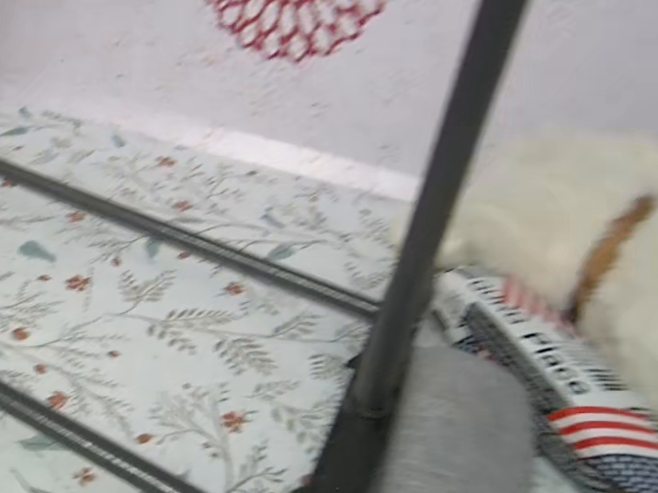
For this image, determine the depth of the spot at (520, 177). Give it in cm. Leave out the unit.
46.6
How far back from the lens is the spot at (414, 399) (cm)? Leave out the unit.
33.6
Is the spot at (183, 341) nearer the camera than the spot at (88, 426), or is it the reverse?
spot at (88, 426)
Find the distance between the spot at (426, 465) and the camera. Give it in cm. Leave out the unit.
29.8
What's the as-the-crow-flies distance from the spot at (414, 399) to the spot at (183, 341) (cm)? Leave out the unit.
13.6
Depth reading at the spot at (598, 415) (cm)? Leave out the unit.
36.3
How far is the spot at (28, 353) from where the picture was taken (cm)? Leave out the unit.
32.8
